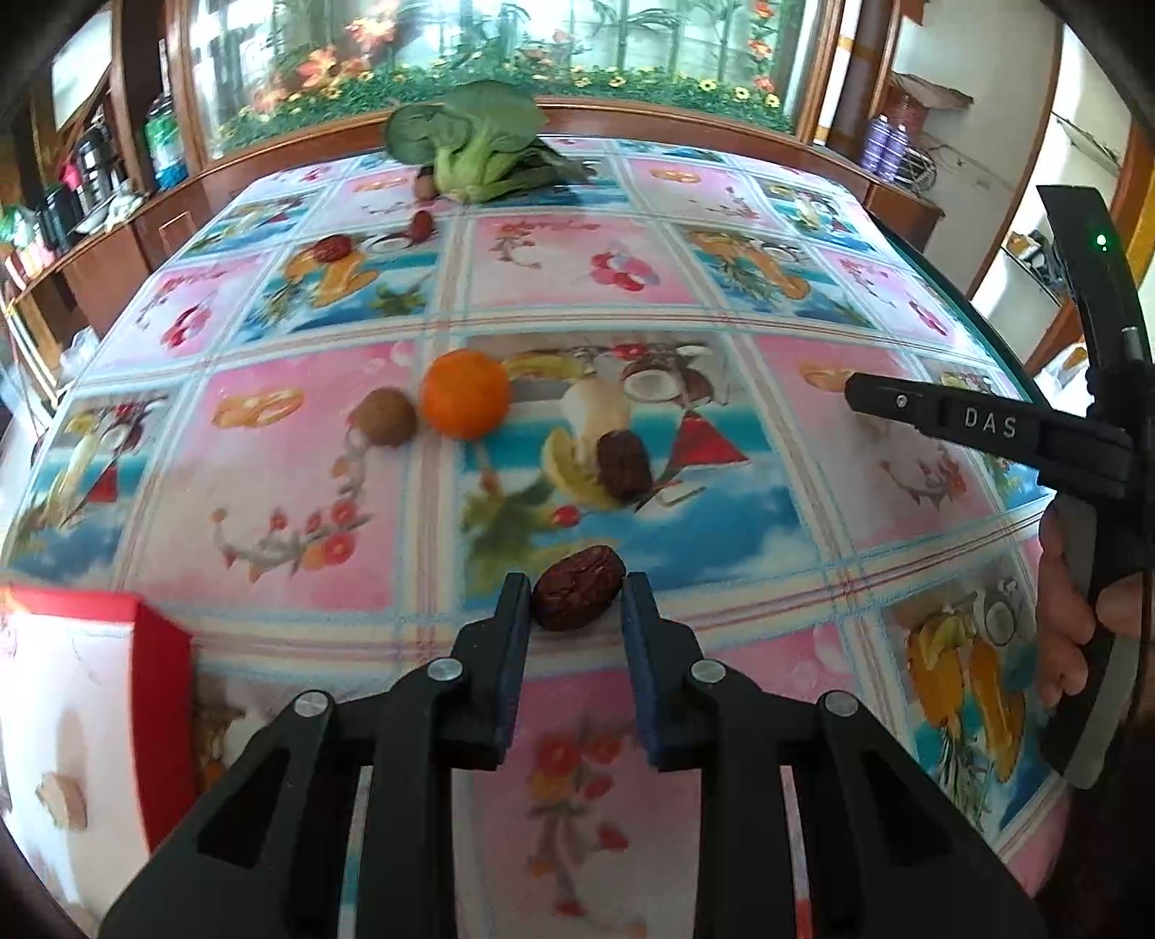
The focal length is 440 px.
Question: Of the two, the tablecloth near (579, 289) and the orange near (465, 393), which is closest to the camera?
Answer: the orange

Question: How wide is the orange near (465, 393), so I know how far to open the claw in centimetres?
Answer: 3.2cm

